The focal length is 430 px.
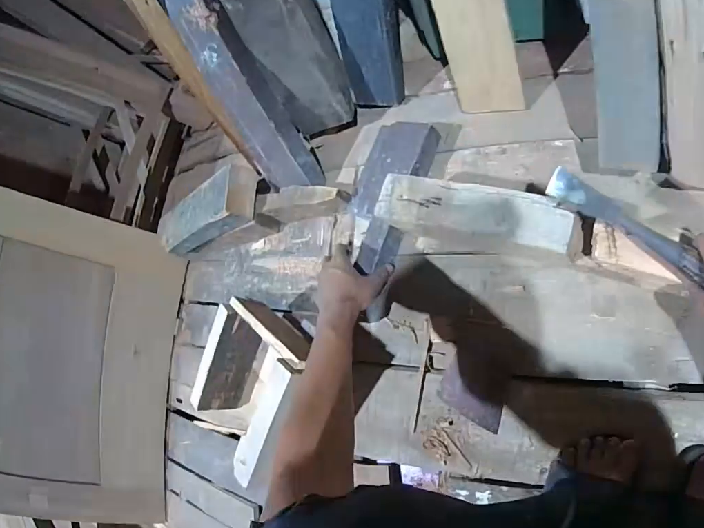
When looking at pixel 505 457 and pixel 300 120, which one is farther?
pixel 300 120

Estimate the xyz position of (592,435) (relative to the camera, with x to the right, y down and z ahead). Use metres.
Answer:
(0.303, 0.224, 0.452)

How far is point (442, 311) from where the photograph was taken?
64.2 cm

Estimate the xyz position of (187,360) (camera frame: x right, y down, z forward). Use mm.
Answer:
(-441, 231, 1032)

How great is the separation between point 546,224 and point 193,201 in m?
0.751

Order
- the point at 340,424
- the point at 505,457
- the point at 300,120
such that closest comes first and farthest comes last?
the point at 340,424
the point at 505,457
the point at 300,120

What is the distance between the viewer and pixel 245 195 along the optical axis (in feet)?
2.759

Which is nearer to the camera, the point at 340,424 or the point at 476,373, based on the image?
the point at 340,424

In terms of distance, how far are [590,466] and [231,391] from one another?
66.4 cm

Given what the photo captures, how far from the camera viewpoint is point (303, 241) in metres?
0.857

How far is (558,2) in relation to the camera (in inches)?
21.80

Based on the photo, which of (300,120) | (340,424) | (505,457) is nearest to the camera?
(340,424)

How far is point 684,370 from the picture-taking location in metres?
0.411

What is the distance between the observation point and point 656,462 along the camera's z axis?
1.255 feet

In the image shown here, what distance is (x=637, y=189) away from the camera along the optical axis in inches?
19.57

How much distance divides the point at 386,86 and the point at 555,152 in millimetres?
335

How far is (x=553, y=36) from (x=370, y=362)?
0.648 m

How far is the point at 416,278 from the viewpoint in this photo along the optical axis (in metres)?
0.681

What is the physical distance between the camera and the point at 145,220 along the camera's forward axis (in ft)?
3.965

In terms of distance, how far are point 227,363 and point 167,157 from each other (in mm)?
825

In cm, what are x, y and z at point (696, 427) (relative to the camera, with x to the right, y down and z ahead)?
(42.6, 20.7, 37.6)

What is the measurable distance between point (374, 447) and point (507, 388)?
0.245m
